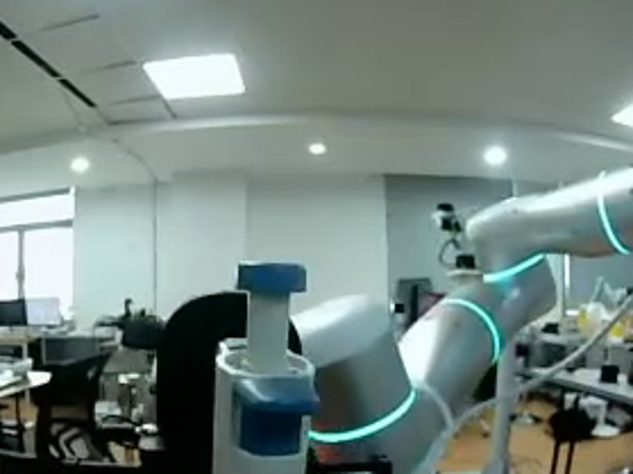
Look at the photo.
point <273, 232> depth estimate - 5.40 m
point <361, 39> depth estimate - 2.82 m
depth at point <252, 413> - 0.10 m
distance from camera to point <545, 402> - 4.68 m
point <330, 39> depth (from camera) - 2.81 m
point <62, 420> depth - 1.56 m
point <566, 379> distance from viewpoint - 2.17 m
